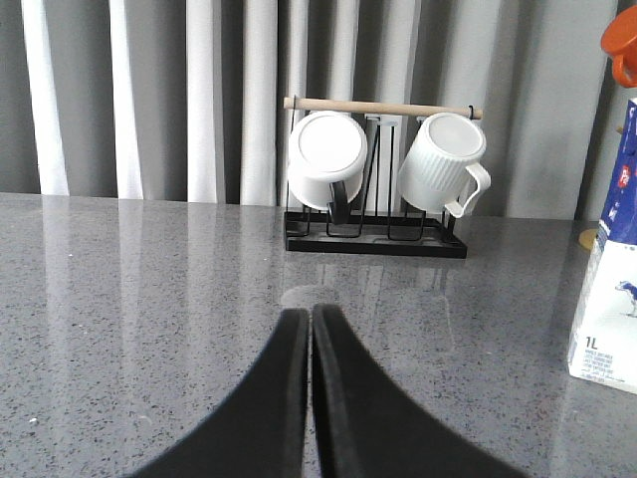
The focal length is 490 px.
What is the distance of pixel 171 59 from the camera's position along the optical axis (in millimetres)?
751

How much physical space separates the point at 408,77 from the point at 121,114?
43.6cm

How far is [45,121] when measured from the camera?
73.0cm

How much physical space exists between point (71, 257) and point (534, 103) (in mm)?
694

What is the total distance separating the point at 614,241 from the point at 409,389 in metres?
0.172

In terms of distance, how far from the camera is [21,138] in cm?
76.8

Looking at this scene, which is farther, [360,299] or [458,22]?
[458,22]

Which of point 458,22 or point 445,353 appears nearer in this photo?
point 445,353

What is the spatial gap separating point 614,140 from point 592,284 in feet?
1.807

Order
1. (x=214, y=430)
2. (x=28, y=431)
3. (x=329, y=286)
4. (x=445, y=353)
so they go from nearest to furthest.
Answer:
(x=214, y=430) → (x=28, y=431) → (x=445, y=353) → (x=329, y=286)

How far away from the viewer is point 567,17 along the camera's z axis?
0.743 metres

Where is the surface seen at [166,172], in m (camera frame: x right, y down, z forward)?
(-0.241, -0.070, 0.775)

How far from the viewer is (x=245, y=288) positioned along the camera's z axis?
18.77 inches

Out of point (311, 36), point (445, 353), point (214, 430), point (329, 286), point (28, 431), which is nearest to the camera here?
point (214, 430)

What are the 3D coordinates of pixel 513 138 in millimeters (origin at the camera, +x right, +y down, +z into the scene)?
(318, -128, 803)

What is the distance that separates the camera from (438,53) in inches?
30.37

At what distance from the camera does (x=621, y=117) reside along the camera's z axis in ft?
2.555

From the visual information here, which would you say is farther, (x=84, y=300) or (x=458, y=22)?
(x=458, y=22)

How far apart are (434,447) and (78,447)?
270 mm

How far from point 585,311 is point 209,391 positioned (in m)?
0.269

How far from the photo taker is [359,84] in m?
0.770

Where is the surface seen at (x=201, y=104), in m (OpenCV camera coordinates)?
(-0.176, -0.169, 0.733)

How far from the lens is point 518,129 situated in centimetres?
79.5
